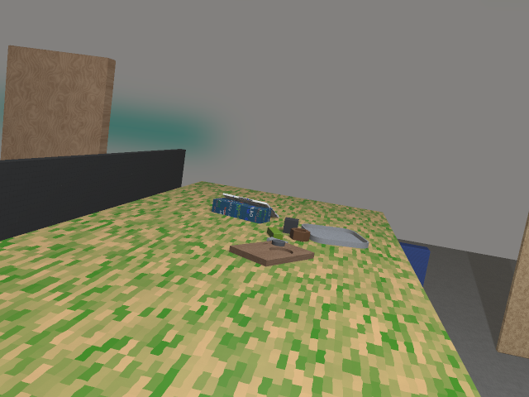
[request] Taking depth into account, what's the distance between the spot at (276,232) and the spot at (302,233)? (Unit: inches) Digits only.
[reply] 2.3
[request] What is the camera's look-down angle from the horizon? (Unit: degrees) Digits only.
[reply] 8
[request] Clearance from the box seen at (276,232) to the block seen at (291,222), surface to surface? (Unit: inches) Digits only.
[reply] 1.2
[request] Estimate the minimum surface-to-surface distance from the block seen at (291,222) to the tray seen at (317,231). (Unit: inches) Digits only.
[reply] 0.7
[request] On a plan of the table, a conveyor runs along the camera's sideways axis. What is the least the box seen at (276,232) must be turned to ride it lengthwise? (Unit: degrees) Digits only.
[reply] 78
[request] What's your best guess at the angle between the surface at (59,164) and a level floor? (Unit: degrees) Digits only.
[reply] 90
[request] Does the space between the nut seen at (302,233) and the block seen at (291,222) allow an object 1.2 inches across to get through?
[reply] no
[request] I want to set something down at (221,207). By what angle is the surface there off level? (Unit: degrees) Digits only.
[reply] 90
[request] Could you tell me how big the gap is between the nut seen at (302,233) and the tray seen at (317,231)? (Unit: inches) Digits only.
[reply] 0.3
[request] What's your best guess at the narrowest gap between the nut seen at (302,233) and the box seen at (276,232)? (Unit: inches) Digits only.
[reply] 1.1
